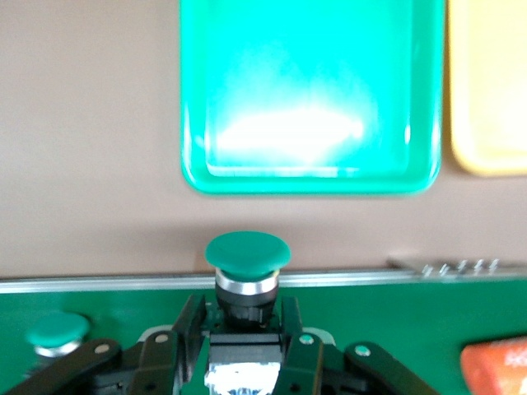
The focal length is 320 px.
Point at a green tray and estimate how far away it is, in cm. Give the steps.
Location: (246, 66)
Opposite edges: (180, 97), (440, 97)
Size in the image = 440 − 180 = 260 px
Real size ≈ 25.0 cm
Depth = focal length × real size / size in the image = 320 × 25.0 / 260 = 30.8 cm
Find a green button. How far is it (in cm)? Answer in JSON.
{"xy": [246, 271], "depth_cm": 13.5}
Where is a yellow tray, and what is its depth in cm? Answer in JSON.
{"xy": [491, 82], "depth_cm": 32.9}
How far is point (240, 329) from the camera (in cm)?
13.8
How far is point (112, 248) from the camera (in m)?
0.332
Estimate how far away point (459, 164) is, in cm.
33.2
